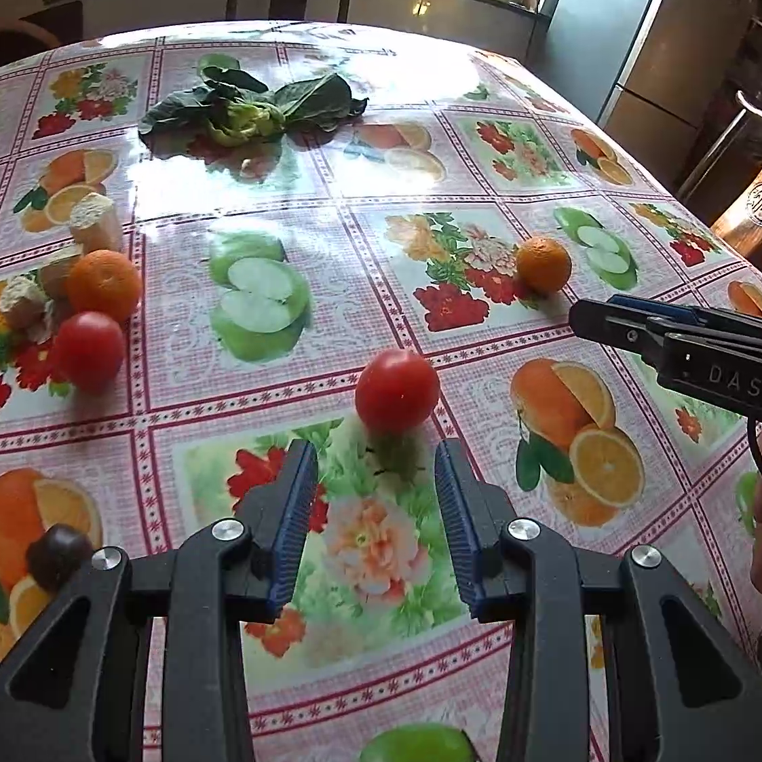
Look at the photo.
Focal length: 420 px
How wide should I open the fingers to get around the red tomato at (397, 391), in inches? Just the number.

1.2

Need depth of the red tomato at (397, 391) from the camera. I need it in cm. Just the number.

15.1

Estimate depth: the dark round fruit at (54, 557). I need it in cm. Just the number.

9.1

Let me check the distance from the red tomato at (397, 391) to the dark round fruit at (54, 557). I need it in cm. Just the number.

13.6

